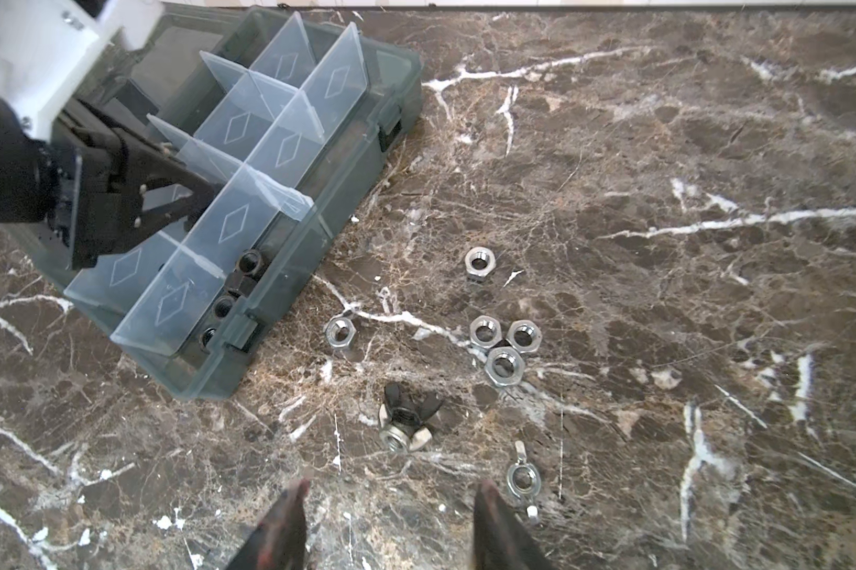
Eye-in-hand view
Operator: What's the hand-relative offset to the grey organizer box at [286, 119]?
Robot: Seen from the gripper's frame, the fingertips reach the grey organizer box by moving 3.2in to the left, 3.4in up and 9.5in forward.
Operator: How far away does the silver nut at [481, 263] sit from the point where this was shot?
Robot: By my estimate, the silver nut at [481, 263] is 10.5in from the camera.
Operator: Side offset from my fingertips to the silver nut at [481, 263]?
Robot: The arm's lateral step to align the jaws with the silver nut at [481, 263] is 2.7in to the right.
